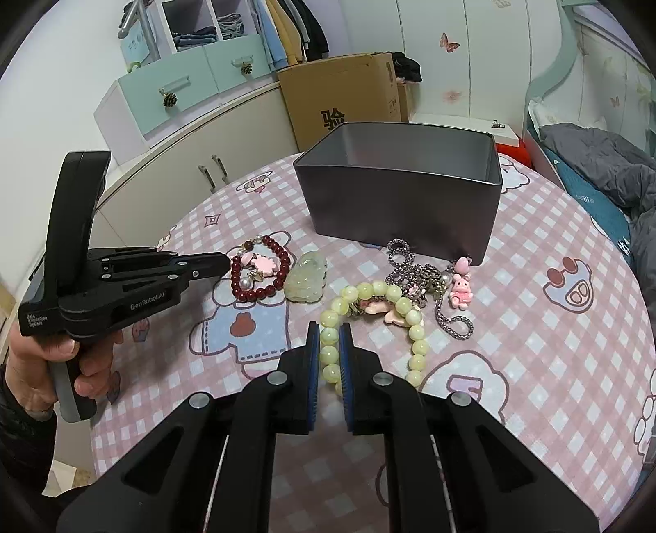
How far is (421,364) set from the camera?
0.122 meters

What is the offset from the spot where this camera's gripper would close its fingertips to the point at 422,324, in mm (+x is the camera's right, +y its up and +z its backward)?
(55, 3, -9)

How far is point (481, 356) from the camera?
11.9 cm

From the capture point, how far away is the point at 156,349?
170mm

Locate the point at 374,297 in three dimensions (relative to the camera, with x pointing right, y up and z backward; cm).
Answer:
(2.8, -1.8, -14.7)

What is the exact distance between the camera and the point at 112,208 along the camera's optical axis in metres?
0.473

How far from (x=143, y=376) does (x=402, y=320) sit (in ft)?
0.672

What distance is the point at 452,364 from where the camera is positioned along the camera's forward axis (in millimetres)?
122

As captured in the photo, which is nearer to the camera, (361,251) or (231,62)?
(361,251)

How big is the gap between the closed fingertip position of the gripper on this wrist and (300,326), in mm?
38

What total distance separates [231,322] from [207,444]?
0.129 metres

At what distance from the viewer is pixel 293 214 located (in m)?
0.248

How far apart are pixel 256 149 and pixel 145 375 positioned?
0.950 metres

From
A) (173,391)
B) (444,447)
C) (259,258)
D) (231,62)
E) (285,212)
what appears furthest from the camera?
(231,62)

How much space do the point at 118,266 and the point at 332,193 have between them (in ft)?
0.595

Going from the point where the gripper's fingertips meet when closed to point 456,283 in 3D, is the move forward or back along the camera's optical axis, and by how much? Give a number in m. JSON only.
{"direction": "forward", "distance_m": 0.020}

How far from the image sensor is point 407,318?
13.9 centimetres

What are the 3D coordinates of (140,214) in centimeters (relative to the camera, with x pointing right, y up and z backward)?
(-52.0, 14.7, -55.5)

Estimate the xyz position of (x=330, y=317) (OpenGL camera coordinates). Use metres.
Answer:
(0.002, -0.028, -0.138)

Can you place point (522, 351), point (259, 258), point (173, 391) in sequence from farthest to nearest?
point (259, 258)
point (173, 391)
point (522, 351)

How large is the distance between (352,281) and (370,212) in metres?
0.050

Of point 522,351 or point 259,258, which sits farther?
point 259,258

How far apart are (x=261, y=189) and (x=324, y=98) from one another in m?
0.825

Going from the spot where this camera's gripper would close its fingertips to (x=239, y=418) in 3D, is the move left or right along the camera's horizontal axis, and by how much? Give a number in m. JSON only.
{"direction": "left", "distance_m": 0.025}

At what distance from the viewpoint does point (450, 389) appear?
11.3cm

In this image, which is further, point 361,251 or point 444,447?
point 361,251

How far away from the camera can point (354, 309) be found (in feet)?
0.502
